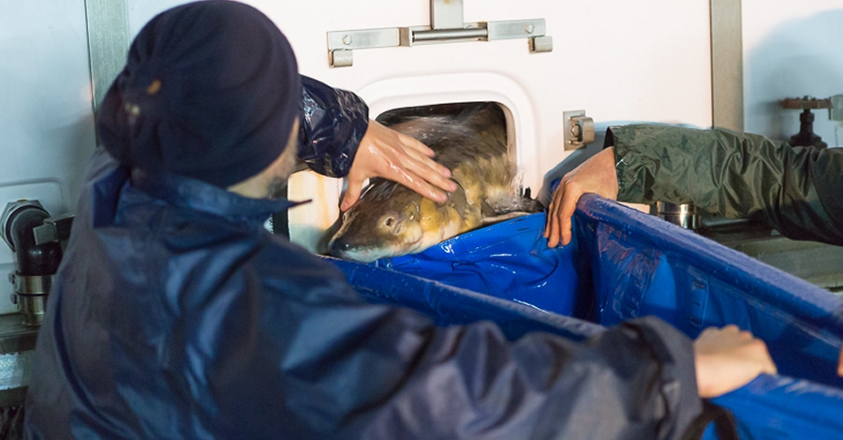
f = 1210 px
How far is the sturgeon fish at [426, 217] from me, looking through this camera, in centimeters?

199.5 centimeters.

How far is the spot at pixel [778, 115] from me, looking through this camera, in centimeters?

237.0 centimeters.

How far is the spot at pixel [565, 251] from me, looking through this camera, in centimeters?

207.8 centimeters.

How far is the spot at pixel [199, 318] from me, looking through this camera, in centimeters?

131.3 centimeters.

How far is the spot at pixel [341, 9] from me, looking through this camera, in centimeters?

208.6 centimeters.

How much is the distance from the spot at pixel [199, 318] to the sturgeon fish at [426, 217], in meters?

0.735 meters.

